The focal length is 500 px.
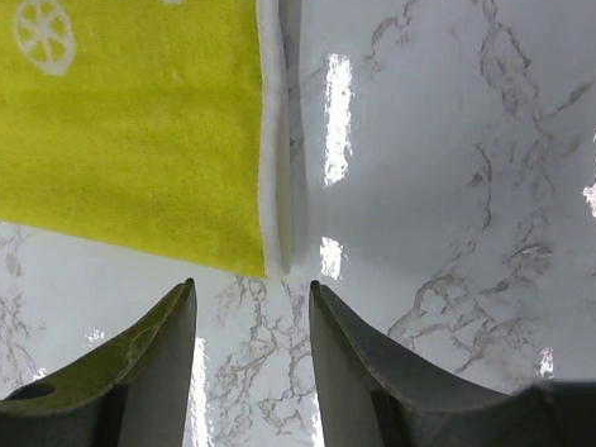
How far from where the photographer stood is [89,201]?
7.89 inches

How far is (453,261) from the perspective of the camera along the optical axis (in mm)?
154

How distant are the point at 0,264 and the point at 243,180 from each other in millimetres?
177

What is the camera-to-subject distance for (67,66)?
0.607ft

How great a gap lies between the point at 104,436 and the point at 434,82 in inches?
4.77

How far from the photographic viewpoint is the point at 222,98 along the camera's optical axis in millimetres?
164

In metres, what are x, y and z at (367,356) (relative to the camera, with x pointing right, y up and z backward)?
(0.012, -0.024, -0.091)

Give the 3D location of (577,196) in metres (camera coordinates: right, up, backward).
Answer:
(0.073, 0.007, -0.135)

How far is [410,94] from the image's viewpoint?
14.4 centimetres

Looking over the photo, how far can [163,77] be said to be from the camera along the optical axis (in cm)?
17.1

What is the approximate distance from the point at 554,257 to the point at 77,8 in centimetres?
17.9

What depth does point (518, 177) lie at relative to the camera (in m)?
0.14

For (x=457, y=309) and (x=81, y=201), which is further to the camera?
(x=81, y=201)

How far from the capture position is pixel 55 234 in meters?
0.23

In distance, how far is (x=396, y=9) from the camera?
0.14 meters

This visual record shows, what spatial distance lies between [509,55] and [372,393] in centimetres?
10.0

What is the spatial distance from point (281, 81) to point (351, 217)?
4.9 centimetres

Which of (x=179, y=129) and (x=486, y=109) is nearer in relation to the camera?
(x=486, y=109)

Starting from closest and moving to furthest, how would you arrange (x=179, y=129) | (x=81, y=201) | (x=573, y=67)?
1. (x=573, y=67)
2. (x=179, y=129)
3. (x=81, y=201)

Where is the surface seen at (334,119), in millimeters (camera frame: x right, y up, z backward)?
(11, 32, -156)

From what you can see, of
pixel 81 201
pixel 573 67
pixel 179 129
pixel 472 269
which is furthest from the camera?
pixel 81 201

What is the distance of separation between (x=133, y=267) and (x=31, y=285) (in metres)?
0.08

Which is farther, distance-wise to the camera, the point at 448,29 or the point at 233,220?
the point at 233,220
